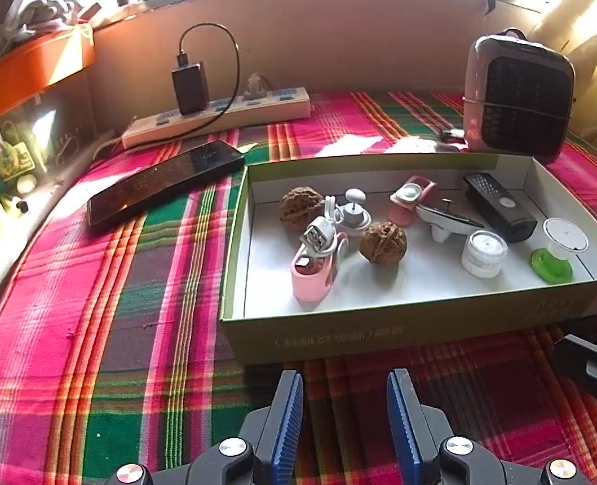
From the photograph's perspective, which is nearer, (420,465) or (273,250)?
(420,465)

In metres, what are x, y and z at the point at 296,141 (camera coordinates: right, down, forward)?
(-0.004, -0.108, 0.364)

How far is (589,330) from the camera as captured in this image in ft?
0.49

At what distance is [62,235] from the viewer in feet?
0.94

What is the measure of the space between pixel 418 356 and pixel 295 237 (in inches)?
4.49

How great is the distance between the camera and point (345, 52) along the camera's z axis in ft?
1.66

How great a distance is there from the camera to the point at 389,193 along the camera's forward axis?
10.43 inches

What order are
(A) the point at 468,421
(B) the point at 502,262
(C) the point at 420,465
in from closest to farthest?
(C) the point at 420,465 → (A) the point at 468,421 → (B) the point at 502,262

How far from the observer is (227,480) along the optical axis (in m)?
0.06

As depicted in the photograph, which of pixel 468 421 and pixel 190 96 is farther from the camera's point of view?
pixel 190 96

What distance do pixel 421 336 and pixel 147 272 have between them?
183 millimetres

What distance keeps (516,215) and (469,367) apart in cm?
11.6

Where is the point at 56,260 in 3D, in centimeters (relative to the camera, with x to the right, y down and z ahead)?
(-21.9, 0.7, 25.7)

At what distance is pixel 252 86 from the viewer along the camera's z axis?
0.43 metres

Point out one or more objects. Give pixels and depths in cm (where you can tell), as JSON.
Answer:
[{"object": "shallow green-walled box", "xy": [400, 331], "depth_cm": 14.8}, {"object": "phone", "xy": [163, 182], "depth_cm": 30.5}, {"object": "small white jar", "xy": [483, 252], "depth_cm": 18.1}, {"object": "small heater", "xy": [518, 95], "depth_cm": 26.3}, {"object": "USB cable", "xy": [320, 237]}]

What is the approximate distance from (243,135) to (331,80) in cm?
22.9

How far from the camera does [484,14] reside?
435 mm

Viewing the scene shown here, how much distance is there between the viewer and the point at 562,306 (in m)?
0.14
